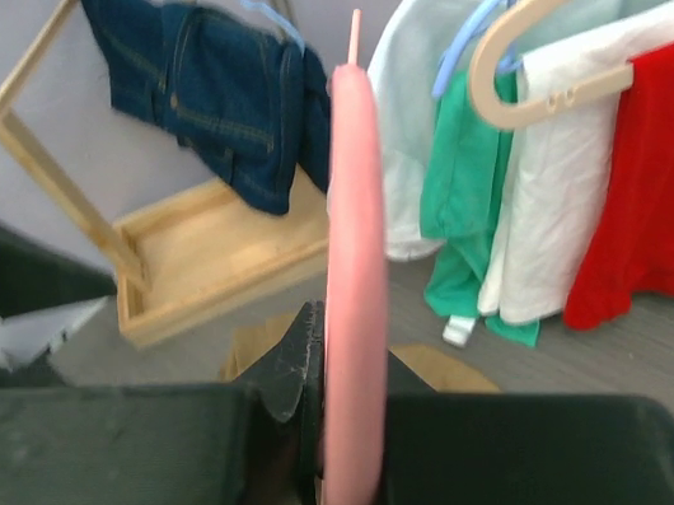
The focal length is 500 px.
> For pixel (380, 98) and pixel (296, 309), whose distance to the camera is larger? Answer in a sentence.
The farther one is pixel (296, 309).
> Which is at a greater distance from the camera, pixel (523, 148) or pixel (65, 177)? Answer in a sentence.
The more distant is pixel (65, 177).
> Is it the case that pixel (90, 257) is closer to the camera than pixel (441, 154)?
no
